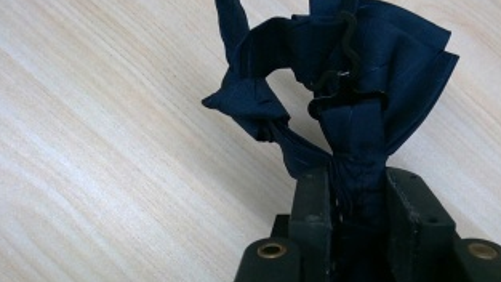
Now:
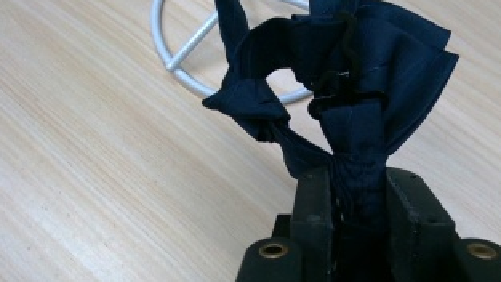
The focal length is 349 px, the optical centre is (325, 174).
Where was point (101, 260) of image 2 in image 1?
[52, 66]
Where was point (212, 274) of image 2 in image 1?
[185, 89]
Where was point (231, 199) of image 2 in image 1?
[208, 8]
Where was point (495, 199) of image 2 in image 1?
out of view
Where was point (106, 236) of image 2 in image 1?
[56, 39]
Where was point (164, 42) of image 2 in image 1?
out of view
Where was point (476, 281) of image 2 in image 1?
on the gripper
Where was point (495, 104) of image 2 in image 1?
out of view
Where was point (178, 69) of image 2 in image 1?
out of view
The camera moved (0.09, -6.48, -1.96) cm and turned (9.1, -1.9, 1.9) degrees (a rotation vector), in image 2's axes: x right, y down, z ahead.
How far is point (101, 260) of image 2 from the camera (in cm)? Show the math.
In image 1: (52, 66)
Lens distortion: small
With the camera's turn undone = (52, 66) rotated by (-9.1, 1.9, -1.9) degrees = (76, 134)
Disparity in y = 134 - 260 = -126 px
Pixels from centre = 134 - 174 = -40 px
Depth = (focal length * move down - pixels from centre * move ahead) / disparity = (349 * (-6.48) - (-40) * (-1.96)) / (-126) = (-2261.52 - 78.4) / (-126) = -2339.92 / (-126) = 18.6 cm
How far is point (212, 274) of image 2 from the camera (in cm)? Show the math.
In image 1: (185, 89)
Lens distortion: small
With the camera's turn undone = (185, 89) rotated by (-9.1, 1.9, -1.9) degrees = (200, 151)
Disparity in y = 151 - 274 = -123 px
Pixels from centre = 151 - 174 = -23 px
Depth = (focal length * move down - pixels from centre * move ahead) / disparity = (349 * (-6.48) - (-23) * (-1.96)) / (-123) = (-2261.52 - 45.08) / (-123) = -2306.6 / (-123) = 18.8 cm
